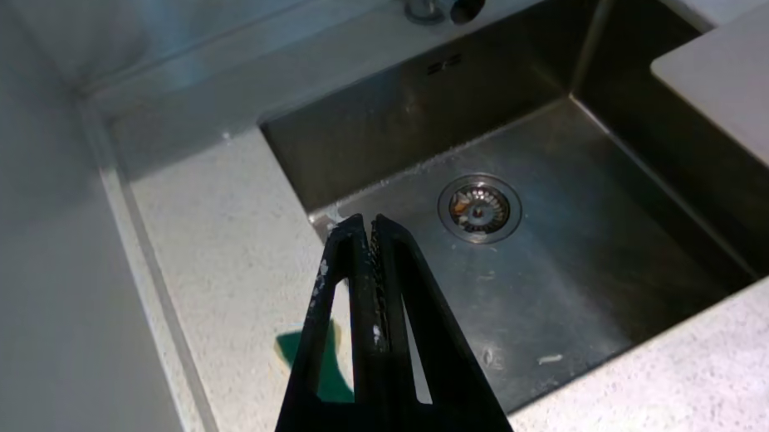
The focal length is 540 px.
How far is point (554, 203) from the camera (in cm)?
75.0
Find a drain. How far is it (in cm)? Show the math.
Location: (477, 200)
Edge pixels: (438, 208), (520, 208)
Size in pixels = 520 - 438 = 82 px
Physical size ≈ 11.3 cm
Distance from the camera = focal length · physical size / size in pixels = 540 · 11.3 / 82 = 74.4 cm
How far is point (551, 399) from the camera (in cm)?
42.2
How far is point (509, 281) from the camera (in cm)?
70.7
